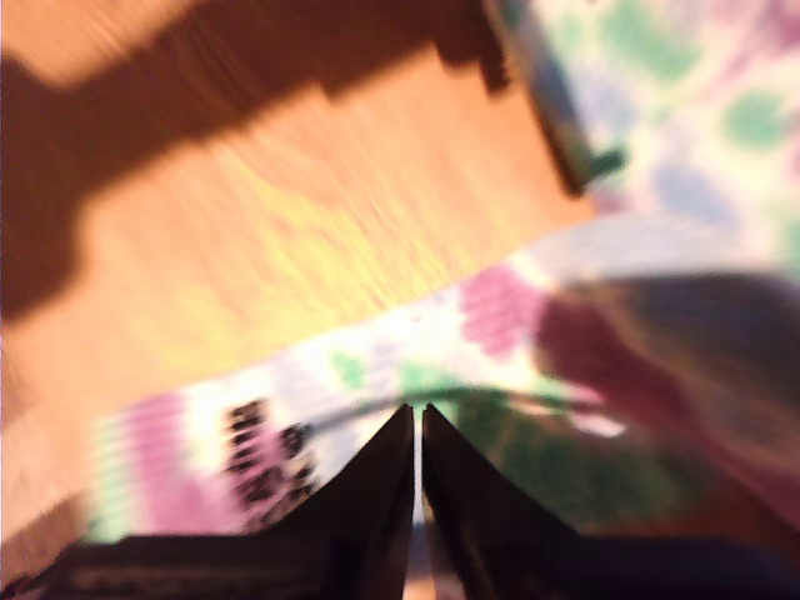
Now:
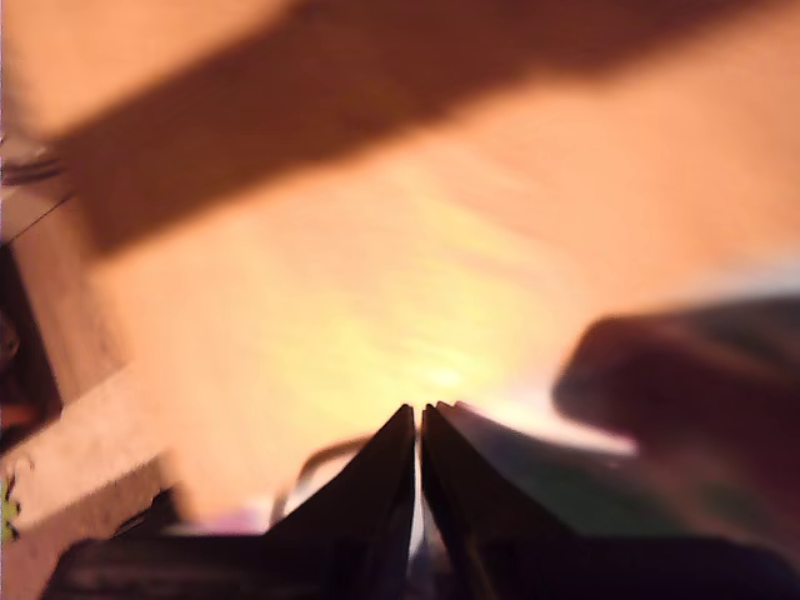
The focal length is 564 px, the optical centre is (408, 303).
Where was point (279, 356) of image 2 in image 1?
[133, 324]
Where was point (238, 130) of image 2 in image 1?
[79, 138]
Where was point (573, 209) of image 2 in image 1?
[348, 177]
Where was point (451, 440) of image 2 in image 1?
on the gripper
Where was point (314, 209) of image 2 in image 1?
[150, 198]
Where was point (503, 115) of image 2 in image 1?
[291, 108]
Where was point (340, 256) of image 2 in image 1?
[175, 235]
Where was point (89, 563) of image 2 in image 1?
on the gripper
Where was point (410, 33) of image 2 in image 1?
[213, 46]
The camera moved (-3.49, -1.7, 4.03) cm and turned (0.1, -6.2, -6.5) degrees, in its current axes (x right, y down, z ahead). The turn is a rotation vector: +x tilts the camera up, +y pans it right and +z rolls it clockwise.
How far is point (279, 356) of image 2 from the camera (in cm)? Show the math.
In image 1: (133, 324)
Lens distortion: small
Without the rotation = (133, 324) rotated by (-0.1, 6.2, 6.5) degrees = (204, 298)
Disparity in x = 204 − 279 = -75 px
Pixels from centre = 204 − 408 = -204 px
Depth = (focal length × move right − pixels from centre × move ahead) ÷ disparity = (564 × (-3.49) − (-204) × 4.03) ÷ (-75) = (-1968.36 − (-822.12)) ÷ (-75) = -1146.24 ÷ (-75) = 15.3 cm
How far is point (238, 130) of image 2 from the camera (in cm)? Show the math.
In image 1: (79, 138)
Lens distortion: small
Without the rotation = (79, 138) rotated by (-0.1, 6.2, 6.5) degrees = (175, 117)
Disparity in x = 175 − 238 = -63 px
Pixels from centre = 175 − 408 = -233 px
Depth = (focal length × move right − pixels from centre × move ahead) ÷ disparity = (564 × (-3.49) − (-233) × 4.03) ÷ (-63) = (-1968.36 − (-938.99)) ÷ (-63) = -1029.37 ÷ (-63) = 16.3 cm
